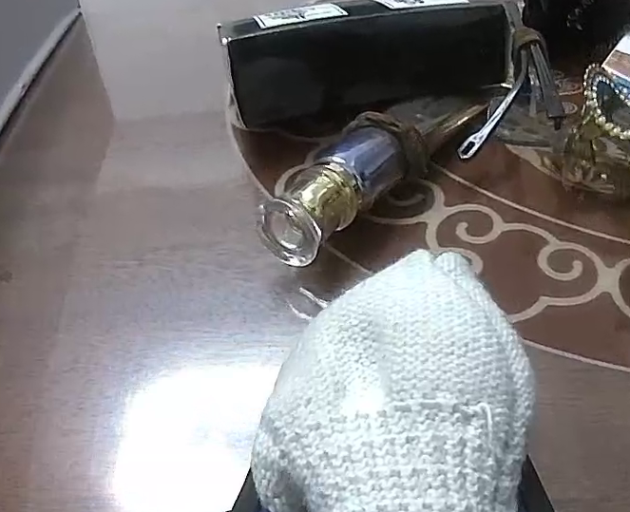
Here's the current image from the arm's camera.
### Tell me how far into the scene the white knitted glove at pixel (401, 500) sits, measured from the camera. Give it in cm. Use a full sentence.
The white knitted glove at pixel (401, 500) has a depth from the camera of 8.2 centimeters.

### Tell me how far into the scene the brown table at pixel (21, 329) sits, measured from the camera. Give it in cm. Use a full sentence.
The brown table at pixel (21, 329) has a depth from the camera of 17.3 centimeters.

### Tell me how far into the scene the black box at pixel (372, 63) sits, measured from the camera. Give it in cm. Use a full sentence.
The black box at pixel (372, 63) has a depth from the camera of 20.3 centimeters.

